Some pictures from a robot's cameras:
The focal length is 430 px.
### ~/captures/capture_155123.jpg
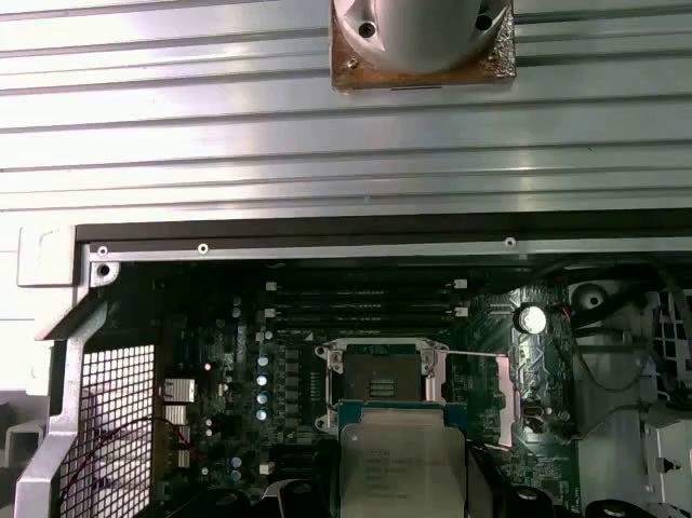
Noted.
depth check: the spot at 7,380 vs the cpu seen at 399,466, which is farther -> The spot at 7,380.
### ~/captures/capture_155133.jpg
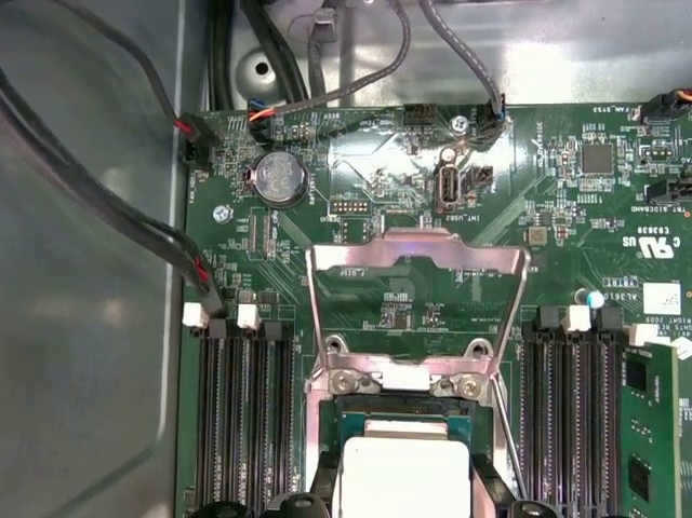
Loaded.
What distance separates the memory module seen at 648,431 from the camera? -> About 136 millimeters.
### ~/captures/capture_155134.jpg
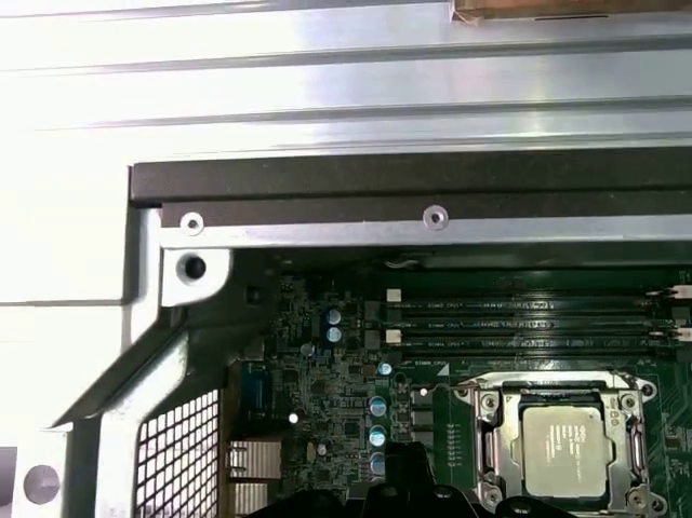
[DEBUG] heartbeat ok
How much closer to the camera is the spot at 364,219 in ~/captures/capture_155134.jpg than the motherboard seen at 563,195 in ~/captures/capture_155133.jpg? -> 77 millimeters.
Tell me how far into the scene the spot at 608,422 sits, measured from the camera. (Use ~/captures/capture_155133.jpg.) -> About 152 millimeters.
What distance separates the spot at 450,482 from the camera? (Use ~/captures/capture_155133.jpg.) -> About 137 millimeters.
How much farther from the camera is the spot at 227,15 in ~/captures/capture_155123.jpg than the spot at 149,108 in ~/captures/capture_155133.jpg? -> 243 millimeters.
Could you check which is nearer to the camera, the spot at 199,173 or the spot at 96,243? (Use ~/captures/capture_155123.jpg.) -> The spot at 96,243.
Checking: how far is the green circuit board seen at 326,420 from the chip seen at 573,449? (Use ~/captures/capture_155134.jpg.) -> About 124 millimeters.
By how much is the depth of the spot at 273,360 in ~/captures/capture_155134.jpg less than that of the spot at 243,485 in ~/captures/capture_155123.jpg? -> 95 millimeters.
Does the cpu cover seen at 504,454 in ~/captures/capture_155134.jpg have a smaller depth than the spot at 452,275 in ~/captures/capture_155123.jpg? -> Yes.
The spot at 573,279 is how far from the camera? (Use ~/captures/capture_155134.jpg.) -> About 226 millimeters.
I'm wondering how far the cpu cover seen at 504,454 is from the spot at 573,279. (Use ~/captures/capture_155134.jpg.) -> About 97 millimeters.
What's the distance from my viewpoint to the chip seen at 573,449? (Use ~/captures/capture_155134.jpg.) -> About 210 millimeters.
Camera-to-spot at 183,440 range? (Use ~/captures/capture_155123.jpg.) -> About 323 millimeters.
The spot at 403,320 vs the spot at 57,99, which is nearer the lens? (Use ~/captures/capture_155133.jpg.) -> The spot at 57,99.
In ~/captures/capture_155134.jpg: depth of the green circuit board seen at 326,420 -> About 227 millimeters.
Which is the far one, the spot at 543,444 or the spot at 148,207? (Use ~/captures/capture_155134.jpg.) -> The spot at 543,444.
